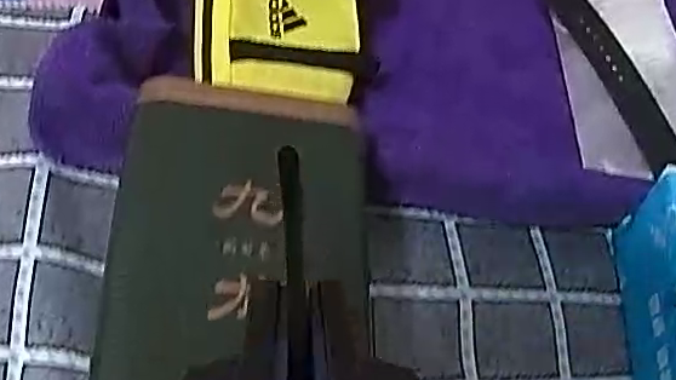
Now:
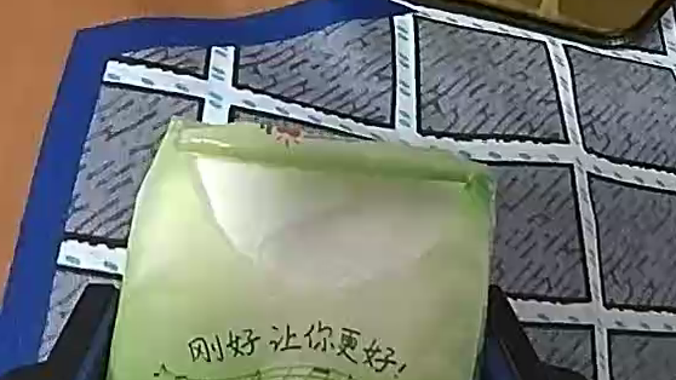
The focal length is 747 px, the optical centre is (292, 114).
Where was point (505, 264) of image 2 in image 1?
out of view
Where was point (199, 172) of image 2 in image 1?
out of view
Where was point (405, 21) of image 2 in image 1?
out of view
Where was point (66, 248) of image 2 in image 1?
out of view
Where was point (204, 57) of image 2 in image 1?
out of view
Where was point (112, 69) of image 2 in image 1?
out of view
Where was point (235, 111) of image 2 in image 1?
out of view
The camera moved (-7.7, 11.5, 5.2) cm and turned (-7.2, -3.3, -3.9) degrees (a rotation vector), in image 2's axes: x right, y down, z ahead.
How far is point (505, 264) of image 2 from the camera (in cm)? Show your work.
In image 1: out of view, so can't triangulate
Depth by eye ≈ 15.0 cm
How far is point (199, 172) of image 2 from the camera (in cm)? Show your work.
In image 1: out of view, so can't triangulate
Depth by eye ≈ 11.1 cm
